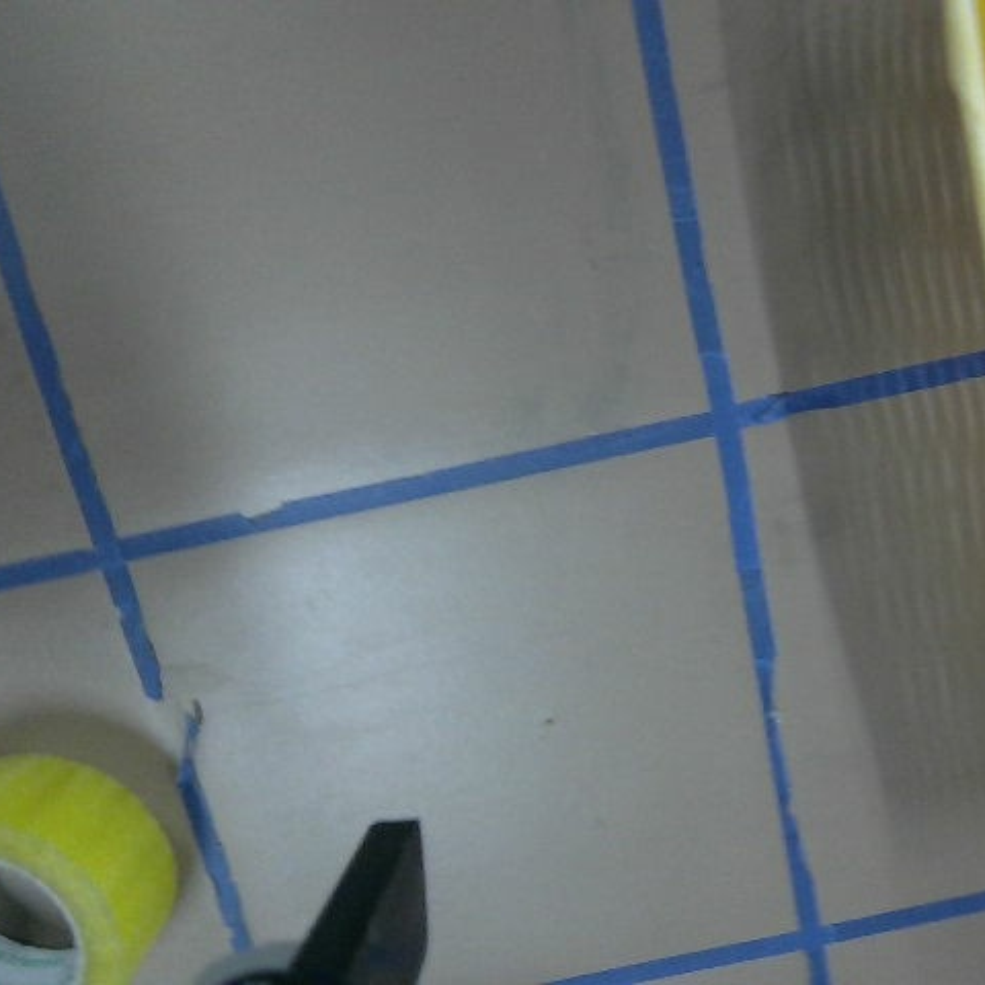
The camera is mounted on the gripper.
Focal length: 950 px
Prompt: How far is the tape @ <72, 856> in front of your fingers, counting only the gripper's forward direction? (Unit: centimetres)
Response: Still 17.6 cm.

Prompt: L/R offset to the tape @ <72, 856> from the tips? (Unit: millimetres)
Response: From here, 220 mm to the left.

